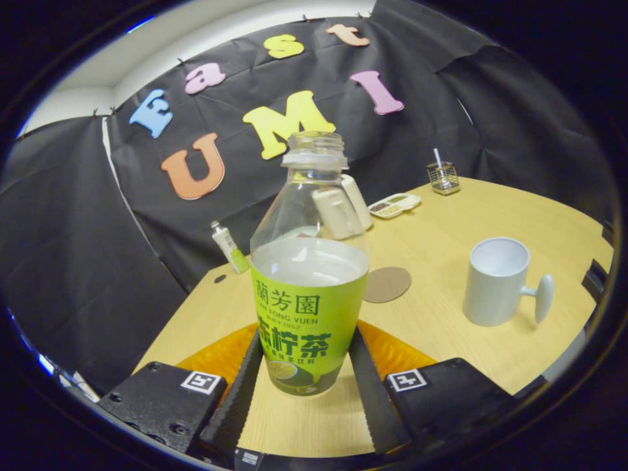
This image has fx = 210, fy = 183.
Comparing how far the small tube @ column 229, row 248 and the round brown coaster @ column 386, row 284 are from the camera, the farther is the small tube.
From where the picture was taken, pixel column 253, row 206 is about 0.857 m away.
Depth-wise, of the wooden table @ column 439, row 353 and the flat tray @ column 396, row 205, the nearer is the wooden table.
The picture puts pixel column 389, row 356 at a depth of 0.090 m.
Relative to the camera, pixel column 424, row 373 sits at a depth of 0.062 m.
